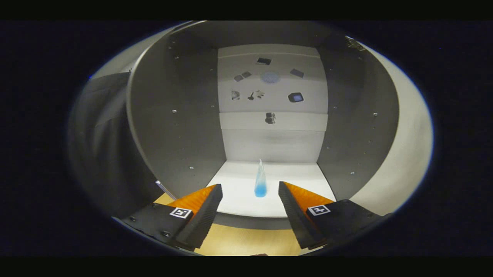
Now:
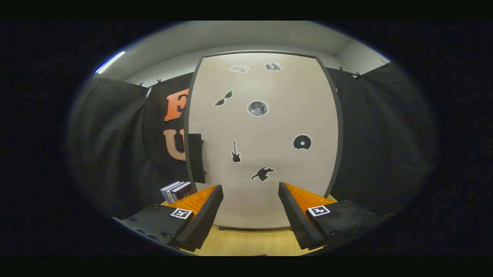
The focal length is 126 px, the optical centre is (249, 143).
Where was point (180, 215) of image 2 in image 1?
on the gripper
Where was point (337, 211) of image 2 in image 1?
on the gripper
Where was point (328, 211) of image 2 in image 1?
on the gripper
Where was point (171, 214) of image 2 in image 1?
on the gripper
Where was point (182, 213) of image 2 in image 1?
on the gripper
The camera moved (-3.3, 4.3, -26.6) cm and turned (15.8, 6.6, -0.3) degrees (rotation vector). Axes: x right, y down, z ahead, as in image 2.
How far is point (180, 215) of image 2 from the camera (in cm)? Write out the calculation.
In image 1: it moves with the camera, so can't triangulate
Depth ≈ 6.8 cm
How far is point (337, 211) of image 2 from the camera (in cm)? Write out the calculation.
In image 1: it moves with the camera, so can't triangulate
Depth ≈ 6.4 cm
